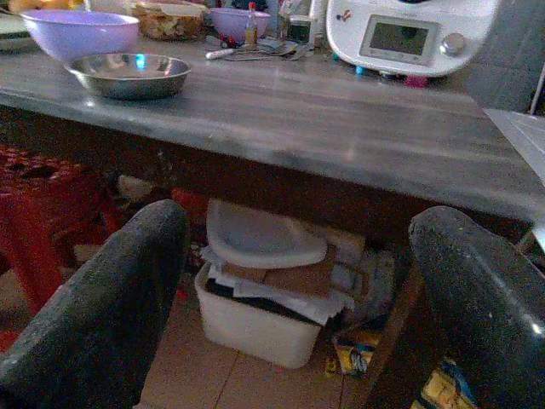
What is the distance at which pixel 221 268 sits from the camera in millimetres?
838

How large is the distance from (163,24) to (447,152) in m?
0.625

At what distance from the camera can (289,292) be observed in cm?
79.2

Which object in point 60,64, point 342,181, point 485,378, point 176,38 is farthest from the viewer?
point 176,38

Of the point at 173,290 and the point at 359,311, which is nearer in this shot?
the point at 173,290

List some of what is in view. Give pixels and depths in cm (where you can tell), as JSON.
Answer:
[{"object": "white kitchen appliance", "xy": [409, 35], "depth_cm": 62.5}, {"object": "shallow steel bowl", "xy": [130, 73]}, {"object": "lilac plastic bowl", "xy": [79, 31], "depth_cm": 42.3}, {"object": "long grey wooden desk", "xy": [358, 129], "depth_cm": 39.5}, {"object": "white plastic bin", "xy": [255, 320], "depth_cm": 82.1}]

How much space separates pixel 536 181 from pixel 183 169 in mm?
346

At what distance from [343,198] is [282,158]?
0.069 meters

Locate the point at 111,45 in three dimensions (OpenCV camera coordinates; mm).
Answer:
(-211, -203, 450)

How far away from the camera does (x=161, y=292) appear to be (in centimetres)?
7.8

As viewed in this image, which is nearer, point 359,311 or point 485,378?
point 485,378

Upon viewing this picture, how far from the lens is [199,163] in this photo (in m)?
0.350

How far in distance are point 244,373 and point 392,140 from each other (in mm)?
788

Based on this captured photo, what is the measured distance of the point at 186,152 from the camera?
13.76 inches

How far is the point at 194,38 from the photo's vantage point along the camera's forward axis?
29.90 inches

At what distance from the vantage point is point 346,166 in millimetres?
314

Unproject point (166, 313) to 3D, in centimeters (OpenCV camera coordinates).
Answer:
(-2.6, 2.7, 8.3)

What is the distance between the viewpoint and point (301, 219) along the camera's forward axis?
1.143 ft
